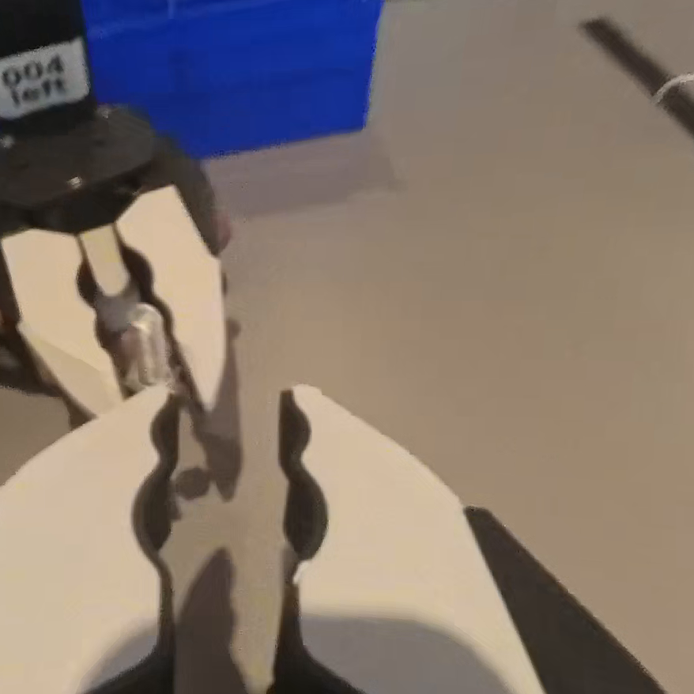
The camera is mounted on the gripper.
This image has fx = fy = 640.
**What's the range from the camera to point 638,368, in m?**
0.347 meters from the camera.

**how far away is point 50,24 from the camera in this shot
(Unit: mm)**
Maybe 226 millimeters.

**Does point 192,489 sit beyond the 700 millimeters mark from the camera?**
no

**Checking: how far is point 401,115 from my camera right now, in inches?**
Depth: 21.2 inches.

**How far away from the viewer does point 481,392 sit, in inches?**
Depth: 13.2 inches.

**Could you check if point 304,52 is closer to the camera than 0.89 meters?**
yes

